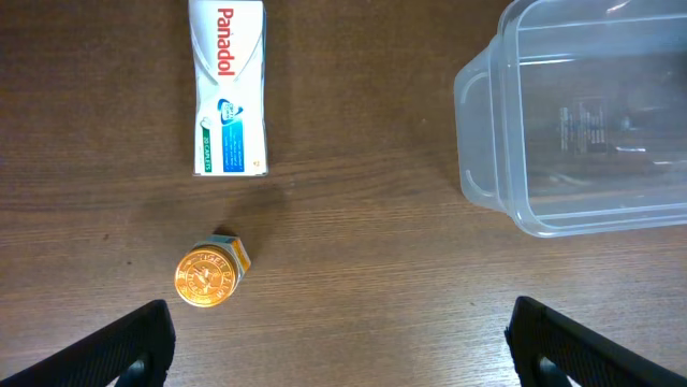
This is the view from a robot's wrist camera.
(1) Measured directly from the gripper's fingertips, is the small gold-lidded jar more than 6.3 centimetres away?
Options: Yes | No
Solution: Yes
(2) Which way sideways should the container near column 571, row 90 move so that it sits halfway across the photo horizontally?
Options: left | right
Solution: left
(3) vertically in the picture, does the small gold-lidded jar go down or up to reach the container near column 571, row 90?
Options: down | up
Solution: up
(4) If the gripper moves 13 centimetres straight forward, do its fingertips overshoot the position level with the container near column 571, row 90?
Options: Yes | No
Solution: No
